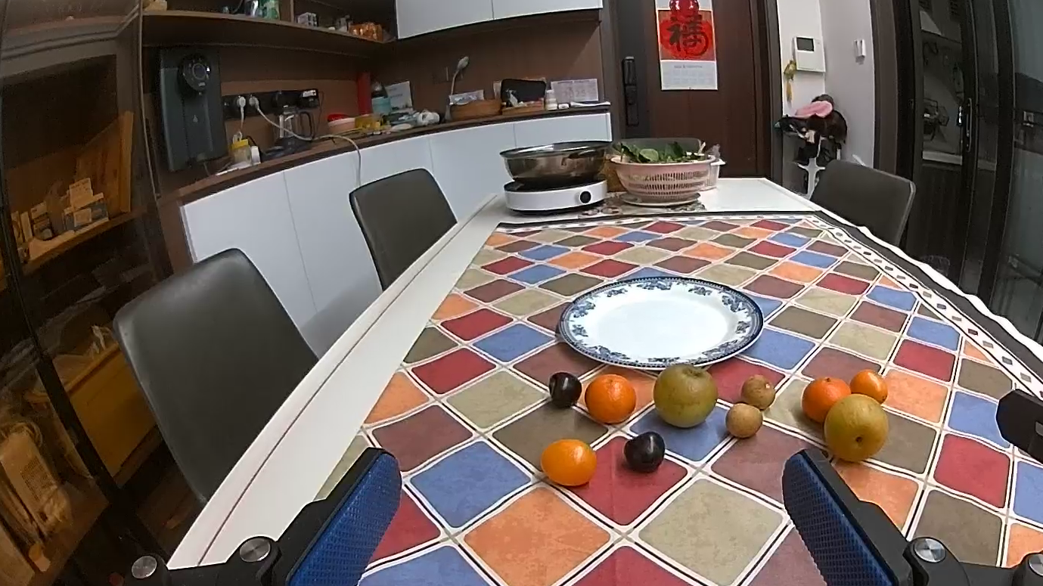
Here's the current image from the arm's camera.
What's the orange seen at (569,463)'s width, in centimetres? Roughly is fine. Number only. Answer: 4
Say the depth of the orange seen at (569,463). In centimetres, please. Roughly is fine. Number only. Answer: 29
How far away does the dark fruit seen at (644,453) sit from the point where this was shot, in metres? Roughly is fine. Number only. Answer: 0.30
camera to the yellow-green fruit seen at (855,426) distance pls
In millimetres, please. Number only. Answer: 274
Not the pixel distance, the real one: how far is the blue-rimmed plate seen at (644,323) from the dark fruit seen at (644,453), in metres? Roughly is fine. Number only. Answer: 0.22
